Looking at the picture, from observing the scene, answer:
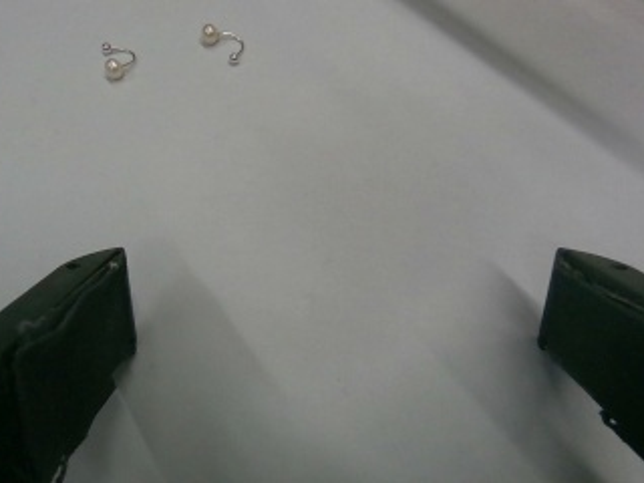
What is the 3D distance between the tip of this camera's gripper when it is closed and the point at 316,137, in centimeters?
4.3

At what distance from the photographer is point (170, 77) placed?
136 mm

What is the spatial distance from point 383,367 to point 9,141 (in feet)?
0.401

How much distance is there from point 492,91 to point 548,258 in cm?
5.7

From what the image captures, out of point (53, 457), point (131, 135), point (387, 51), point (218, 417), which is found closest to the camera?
point (53, 457)

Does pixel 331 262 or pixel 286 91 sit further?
pixel 286 91

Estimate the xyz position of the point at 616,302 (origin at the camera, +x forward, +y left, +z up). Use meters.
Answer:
(0.074, -0.048, -0.010)

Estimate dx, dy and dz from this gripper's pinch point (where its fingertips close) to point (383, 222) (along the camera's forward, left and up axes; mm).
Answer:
(7, -14, 14)

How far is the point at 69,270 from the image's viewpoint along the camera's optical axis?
7.5 centimetres

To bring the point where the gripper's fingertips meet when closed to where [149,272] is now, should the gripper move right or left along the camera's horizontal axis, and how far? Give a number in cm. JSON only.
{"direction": "left", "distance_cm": 4.7}

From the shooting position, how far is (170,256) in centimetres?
11.1

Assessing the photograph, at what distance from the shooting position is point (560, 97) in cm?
14.2

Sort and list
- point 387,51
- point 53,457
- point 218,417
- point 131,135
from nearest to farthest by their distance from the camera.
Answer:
1. point 53,457
2. point 218,417
3. point 131,135
4. point 387,51

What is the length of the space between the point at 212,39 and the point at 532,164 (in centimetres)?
10.8

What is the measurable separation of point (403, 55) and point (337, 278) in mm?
83

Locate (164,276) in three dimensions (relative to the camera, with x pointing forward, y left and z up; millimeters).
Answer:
(109, 40, -9)

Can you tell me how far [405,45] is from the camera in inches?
5.86

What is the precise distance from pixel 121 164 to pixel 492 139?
0.109 metres

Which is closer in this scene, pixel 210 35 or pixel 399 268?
pixel 399 268

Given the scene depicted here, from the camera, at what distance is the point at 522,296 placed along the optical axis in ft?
0.373

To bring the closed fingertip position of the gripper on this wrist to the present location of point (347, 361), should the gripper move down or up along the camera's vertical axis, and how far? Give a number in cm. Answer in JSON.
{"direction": "down", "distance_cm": 2.0}

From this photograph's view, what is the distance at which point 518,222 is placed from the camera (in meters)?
0.122

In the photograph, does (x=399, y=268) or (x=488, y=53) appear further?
(x=488, y=53)

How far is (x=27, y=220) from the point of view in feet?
0.367

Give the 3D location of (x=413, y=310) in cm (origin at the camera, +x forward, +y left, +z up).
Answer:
(11.0, -2.3, -1.7)

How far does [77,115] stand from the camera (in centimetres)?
12.7

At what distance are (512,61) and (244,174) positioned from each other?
9.8cm
